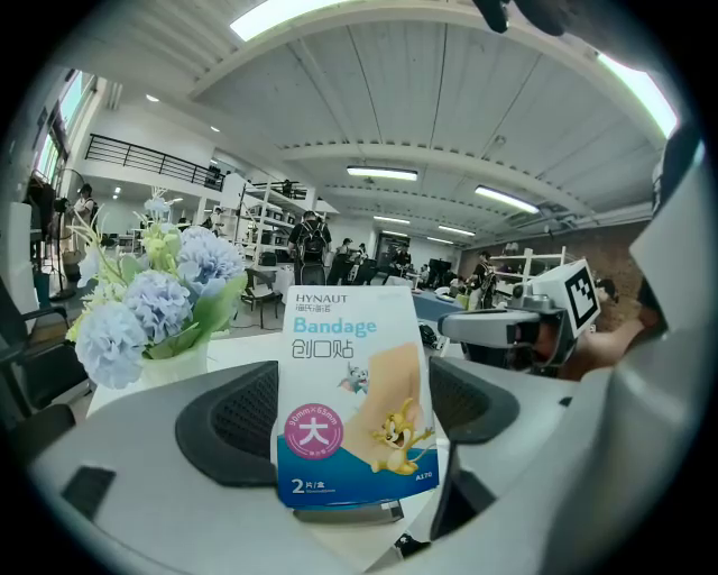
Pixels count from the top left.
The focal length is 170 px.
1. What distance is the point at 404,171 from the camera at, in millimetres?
2282mm
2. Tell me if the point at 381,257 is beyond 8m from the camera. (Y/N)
N
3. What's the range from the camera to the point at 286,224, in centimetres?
286cm
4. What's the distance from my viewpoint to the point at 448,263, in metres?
4.90m
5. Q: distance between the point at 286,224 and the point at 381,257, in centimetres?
315cm
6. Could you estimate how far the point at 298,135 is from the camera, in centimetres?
215cm
